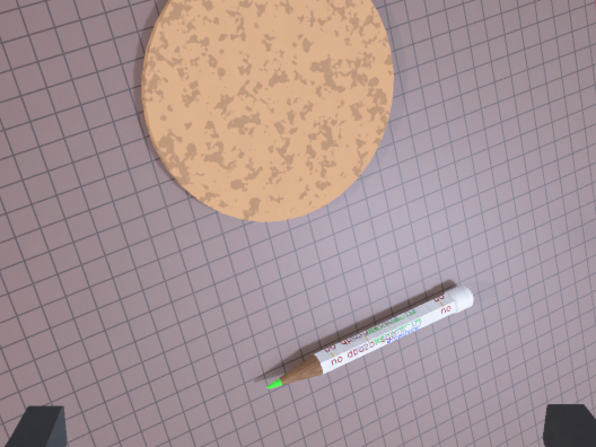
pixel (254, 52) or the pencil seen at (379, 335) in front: pixel (254, 52)
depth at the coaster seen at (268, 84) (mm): 286
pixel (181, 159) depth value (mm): 277
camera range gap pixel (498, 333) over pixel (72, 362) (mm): 84
